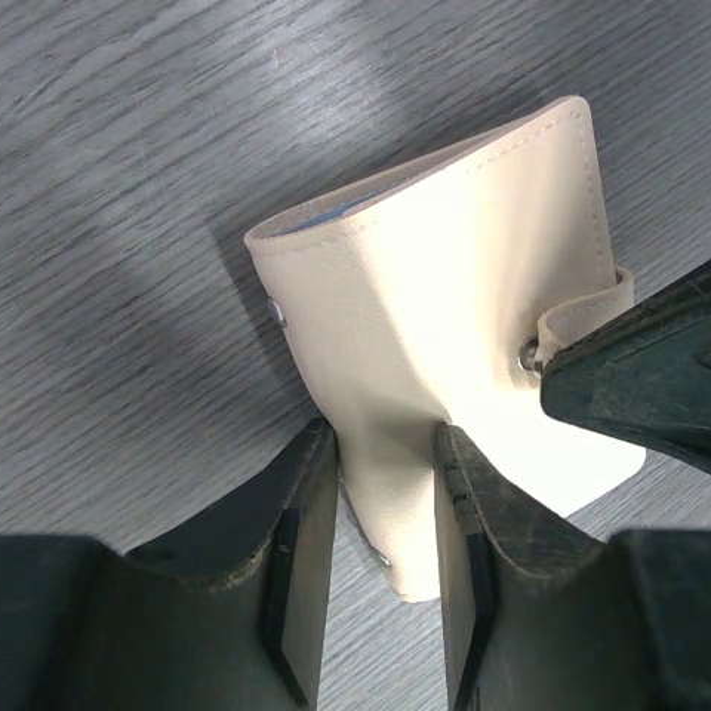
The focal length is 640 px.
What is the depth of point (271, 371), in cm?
14.1
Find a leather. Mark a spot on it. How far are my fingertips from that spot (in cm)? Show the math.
Where the fingertips would meet: at (378, 436), depth ≈ 14.9 cm
Leather: at (442, 262), depth ≈ 12.6 cm
Ahead = object depth - fingertip depth = 12.6 - 14.9 = -2.3 cm
Right of the fingertips ≈ 1.3 cm
Down from the fingertips ≈ -3.7 cm
Total distance = √(ahead² + right² + down²) = √((-2.3)² + 1.3² + (-3.7)²) = 4.5 cm
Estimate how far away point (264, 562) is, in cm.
7.2
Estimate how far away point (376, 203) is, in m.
0.11
